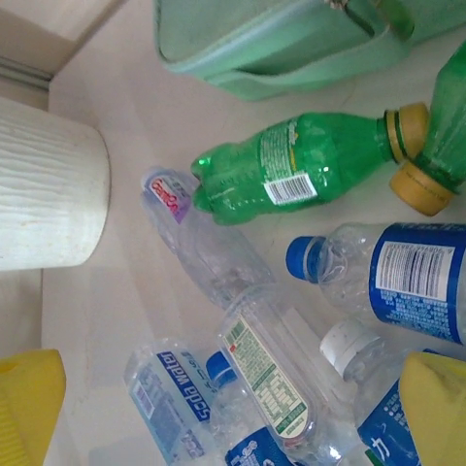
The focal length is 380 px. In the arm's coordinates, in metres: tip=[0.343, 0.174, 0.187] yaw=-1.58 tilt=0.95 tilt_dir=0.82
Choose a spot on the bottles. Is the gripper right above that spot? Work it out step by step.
Bottles: pixel (292, 174)
Spot straight below the gripper: (420, 326)
Error right in the image ≈ -0.067 m
Error up in the image ≈ 0.084 m
Image right, in the arm's axes = (cos(yaw), sin(yaw)) = (cos(-1.58), sin(-1.58)) = (-0.009, -1.000)
Image up, in the arm's axes = (-sin(yaw), cos(yaw)) = (1.000, -0.009)
Move = error right × image right + error up × image up = -0.067 × (-0.009, -1.000) + 0.084 × (1.000, -0.009) = (0.085, 0.066) m
New position = tip + move = (0.343, 0.174) + (0.085, 0.066) = (0.428, 0.240) m
Distance to move = √(0.085² + 0.066²) = 0.108 m
Lined up (within 0.02 m)? 0.108 ≥ 0.02, so no
